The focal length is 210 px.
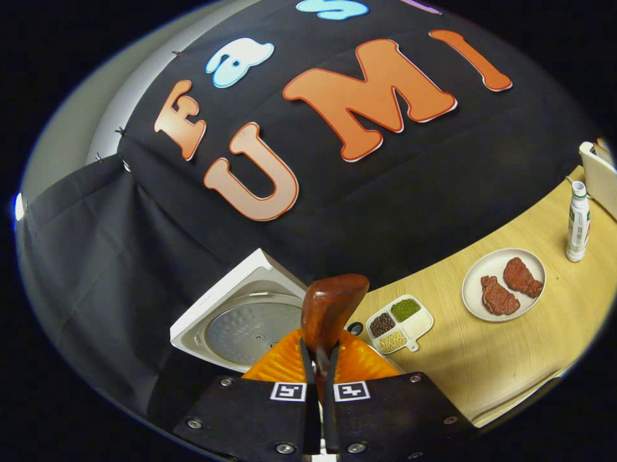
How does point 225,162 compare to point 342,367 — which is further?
point 225,162

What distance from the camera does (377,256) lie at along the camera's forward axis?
0.628 m

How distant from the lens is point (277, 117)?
46.6 centimetres

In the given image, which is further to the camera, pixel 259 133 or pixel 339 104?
pixel 259 133

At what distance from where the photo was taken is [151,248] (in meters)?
0.736

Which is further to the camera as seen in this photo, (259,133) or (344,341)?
(259,133)

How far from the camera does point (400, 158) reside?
0.446 metres

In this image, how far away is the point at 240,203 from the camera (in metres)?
0.669

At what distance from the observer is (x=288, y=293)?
0.797 feet

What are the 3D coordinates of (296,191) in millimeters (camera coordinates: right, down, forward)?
(-35, -130, 588)

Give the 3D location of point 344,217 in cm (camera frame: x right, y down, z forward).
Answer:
(10.3, -4.6, 58.9)

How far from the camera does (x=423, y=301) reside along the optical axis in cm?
44.0

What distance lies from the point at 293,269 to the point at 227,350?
530 millimetres

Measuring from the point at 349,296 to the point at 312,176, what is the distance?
0.499 metres

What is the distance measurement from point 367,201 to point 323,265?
0.307 metres

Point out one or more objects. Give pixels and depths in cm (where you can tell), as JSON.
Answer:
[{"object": "open lid", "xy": [245, 325], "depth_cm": 25.3}, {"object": "white container", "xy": [601, 179]}, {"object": "white-green bottle", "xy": [577, 221]}, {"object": "spoon", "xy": [331, 305], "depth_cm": 9.2}]

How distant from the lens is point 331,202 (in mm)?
576

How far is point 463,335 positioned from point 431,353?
0.081 meters
